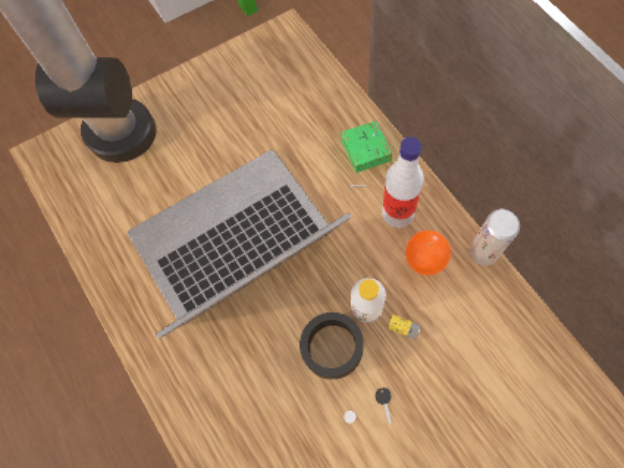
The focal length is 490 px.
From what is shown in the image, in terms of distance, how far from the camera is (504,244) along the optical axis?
0.74 metres

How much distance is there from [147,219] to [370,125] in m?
0.45

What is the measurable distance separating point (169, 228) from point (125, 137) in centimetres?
20.1

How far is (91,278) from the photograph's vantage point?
89.9 cm

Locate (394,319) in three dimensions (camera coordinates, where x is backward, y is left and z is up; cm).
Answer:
(-79.8, -13.6, -14.1)

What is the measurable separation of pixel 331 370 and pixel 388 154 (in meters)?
0.41

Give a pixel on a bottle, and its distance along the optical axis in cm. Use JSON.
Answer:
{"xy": [403, 185], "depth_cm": 74.6}

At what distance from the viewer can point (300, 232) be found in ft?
2.90

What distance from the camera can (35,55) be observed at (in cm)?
77.7

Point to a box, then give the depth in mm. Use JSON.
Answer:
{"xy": [366, 145], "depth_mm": 922}

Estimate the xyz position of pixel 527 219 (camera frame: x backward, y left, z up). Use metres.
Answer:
(-1.131, -0.523, 0.036)

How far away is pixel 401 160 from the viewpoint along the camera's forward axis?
2.312 ft

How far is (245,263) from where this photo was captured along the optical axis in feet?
2.86

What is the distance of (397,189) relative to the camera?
0.76 m

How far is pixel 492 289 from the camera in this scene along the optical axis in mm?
826

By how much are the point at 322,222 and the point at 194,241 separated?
0.746ft
